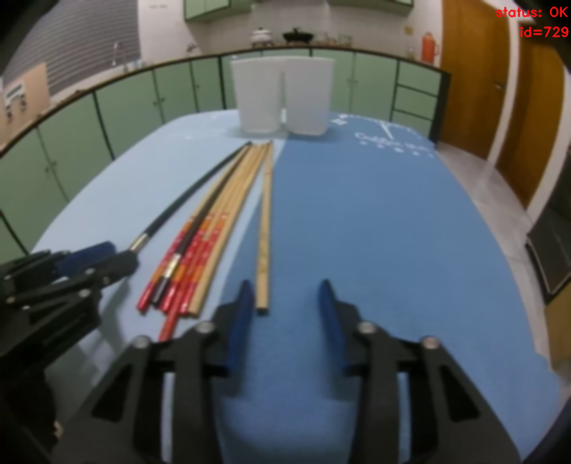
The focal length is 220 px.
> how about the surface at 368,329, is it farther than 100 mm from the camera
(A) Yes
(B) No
(B)
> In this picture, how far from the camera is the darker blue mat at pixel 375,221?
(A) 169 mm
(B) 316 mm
(A)
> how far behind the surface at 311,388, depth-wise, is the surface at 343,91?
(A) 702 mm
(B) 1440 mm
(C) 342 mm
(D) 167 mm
(B)
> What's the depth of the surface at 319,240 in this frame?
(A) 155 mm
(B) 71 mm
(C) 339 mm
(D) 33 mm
(A)
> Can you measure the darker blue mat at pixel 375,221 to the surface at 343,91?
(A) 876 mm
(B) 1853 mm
(B)
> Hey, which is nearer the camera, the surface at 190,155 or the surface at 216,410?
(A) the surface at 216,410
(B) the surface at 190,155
(A)
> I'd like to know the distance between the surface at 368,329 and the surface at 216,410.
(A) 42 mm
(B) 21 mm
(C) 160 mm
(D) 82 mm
(D)
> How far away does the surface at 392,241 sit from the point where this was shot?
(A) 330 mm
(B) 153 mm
(B)
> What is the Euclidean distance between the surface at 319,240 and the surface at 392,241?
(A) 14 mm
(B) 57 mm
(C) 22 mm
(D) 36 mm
(B)
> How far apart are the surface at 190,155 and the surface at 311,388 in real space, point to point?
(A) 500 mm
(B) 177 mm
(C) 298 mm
(C)
